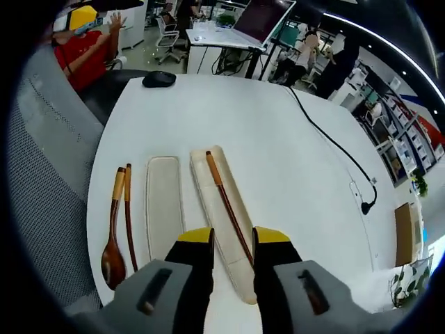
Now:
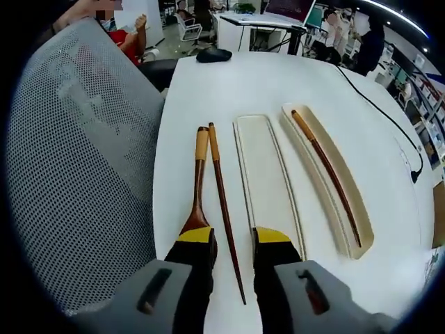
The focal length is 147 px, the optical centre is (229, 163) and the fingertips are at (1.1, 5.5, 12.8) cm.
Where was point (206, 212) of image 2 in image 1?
[119, 244]
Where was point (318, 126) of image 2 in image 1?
[227, 171]
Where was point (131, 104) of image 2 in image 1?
[66, 137]
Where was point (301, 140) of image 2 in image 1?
[199, 187]
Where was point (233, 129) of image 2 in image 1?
[147, 171]
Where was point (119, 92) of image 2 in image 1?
[55, 126]
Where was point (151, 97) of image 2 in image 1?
[89, 126]
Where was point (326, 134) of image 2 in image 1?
[232, 180]
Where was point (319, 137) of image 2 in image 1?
[226, 182]
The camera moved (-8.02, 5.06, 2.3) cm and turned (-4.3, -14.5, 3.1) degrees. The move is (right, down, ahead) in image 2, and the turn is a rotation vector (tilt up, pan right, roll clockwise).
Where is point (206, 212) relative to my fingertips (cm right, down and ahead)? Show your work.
In image 1: (119, 244)
Lens distortion: too large to triangulate
Depth by eye ≈ 15.2 cm
Right of the camera ≈ -2.5 cm
Down from the camera ≈ 5.4 cm
From the fingertips = (right, down, depth) − fingertips = (-2.5, 5.4, 15.2) − (1.1, 5.5, 12.8) = (-3.6, -0.1, 2.4) cm
Between the fingers? no
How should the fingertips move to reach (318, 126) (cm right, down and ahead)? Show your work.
In image 1: (227, 171)
Lens distortion: too large to triangulate
Depth by eye ≈ 19.0 cm
Right of the camera ≈ 13.6 cm
Down from the camera ≈ -5.5 cm
From the fingertips = (right, down, depth) − fingertips = (13.6, -5.5, 19.0) − (1.1, 5.5, 12.8) = (12.5, -11.0, 6.2) cm
Between the fingers? no
